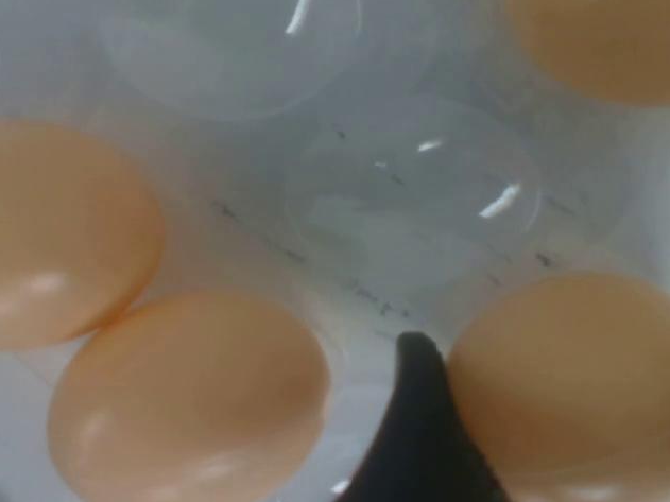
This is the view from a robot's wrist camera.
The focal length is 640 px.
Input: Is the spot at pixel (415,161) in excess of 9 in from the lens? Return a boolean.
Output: False
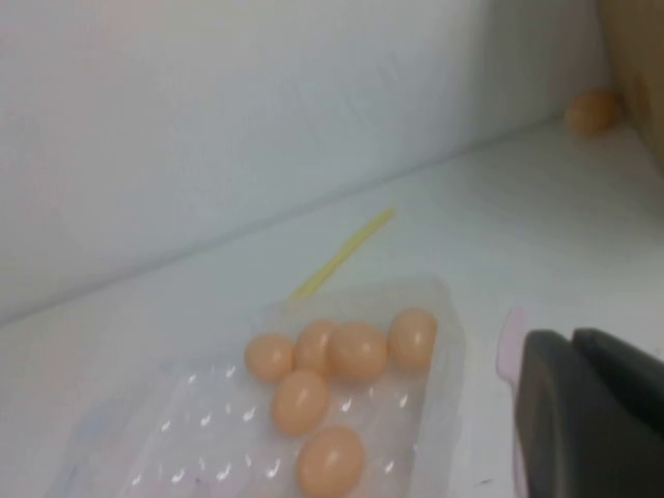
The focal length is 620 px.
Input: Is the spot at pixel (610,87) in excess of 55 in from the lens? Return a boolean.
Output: False
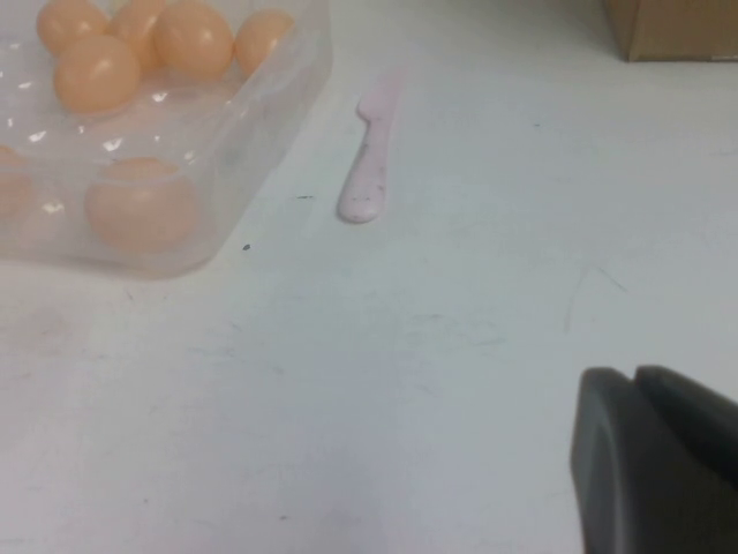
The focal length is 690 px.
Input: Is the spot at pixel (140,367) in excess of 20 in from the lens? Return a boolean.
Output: False
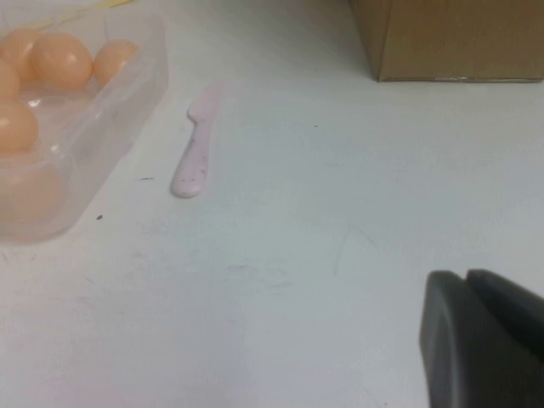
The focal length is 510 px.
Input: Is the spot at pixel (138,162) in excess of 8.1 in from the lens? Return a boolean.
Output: True
